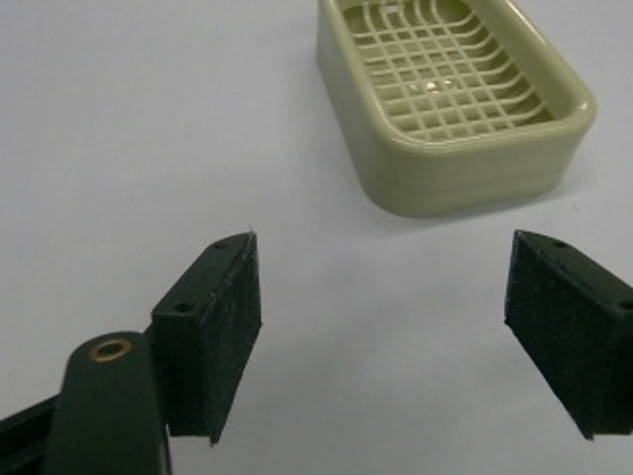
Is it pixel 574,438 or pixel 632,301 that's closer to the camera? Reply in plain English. Between pixel 574,438 and pixel 632,301, the lens is nearest to pixel 632,301.
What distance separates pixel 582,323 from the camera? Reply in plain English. In camera coordinates, pixel 582,323 has a depth of 0.072 m.
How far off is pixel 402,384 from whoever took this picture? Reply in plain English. From the viewpoint of this photo, pixel 402,384 is 0.126 m away.
